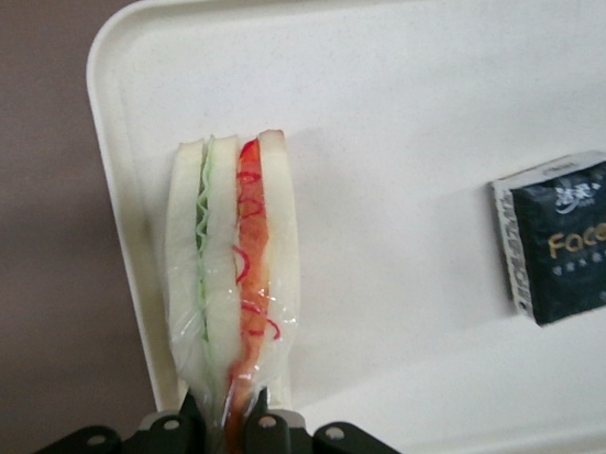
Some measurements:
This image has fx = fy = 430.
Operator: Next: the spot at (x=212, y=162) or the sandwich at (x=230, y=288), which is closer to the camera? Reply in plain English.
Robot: Of the sandwich at (x=230, y=288) and the spot at (x=212, y=162), the one nearer the lens is the sandwich at (x=230, y=288).
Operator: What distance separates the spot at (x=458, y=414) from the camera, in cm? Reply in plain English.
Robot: The depth of the spot at (x=458, y=414) is 24.8 centimetres.
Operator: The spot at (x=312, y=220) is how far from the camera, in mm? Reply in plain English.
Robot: The estimated depth of the spot at (x=312, y=220) from the camera is 216 millimetres.
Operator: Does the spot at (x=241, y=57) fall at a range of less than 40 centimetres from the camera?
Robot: Yes.
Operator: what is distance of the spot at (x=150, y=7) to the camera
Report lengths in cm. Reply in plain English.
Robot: The spot at (x=150, y=7) sits 18.5 centimetres from the camera.
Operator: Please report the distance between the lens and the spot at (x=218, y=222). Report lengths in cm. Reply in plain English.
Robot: From the viewpoint of this photo, the spot at (x=218, y=222) is 14.8 centimetres away.
